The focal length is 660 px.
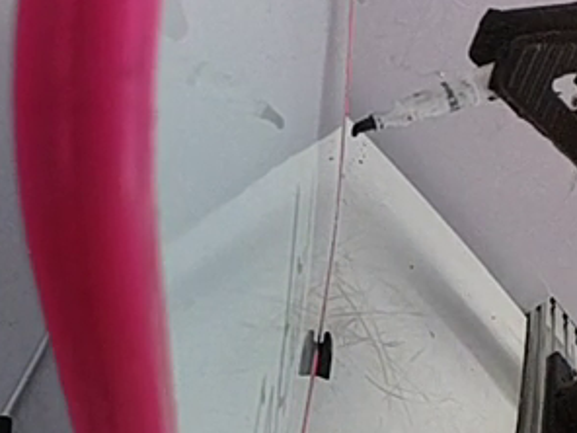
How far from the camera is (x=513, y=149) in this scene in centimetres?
75.1

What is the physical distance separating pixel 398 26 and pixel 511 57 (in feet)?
2.027

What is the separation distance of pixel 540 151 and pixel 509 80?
0.619 metres

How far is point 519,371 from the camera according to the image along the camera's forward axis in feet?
2.178

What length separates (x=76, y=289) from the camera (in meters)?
0.041

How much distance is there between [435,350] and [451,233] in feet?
0.746

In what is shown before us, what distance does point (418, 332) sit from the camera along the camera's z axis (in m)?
0.563

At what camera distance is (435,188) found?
0.797 metres

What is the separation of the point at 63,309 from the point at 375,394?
1.464 feet

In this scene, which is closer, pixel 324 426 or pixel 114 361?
pixel 114 361

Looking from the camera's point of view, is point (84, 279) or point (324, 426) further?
point (324, 426)

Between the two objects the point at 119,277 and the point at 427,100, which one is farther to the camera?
the point at 427,100

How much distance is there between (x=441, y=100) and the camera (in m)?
0.181

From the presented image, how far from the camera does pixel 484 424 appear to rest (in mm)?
548

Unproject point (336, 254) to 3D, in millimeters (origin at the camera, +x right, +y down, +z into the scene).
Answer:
(40, 31, 554)

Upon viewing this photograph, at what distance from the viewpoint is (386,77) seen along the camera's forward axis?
0.778 meters

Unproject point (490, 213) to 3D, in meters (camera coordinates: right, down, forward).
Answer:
(0.246, -0.007, 0.786)

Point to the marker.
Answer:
[423,102]
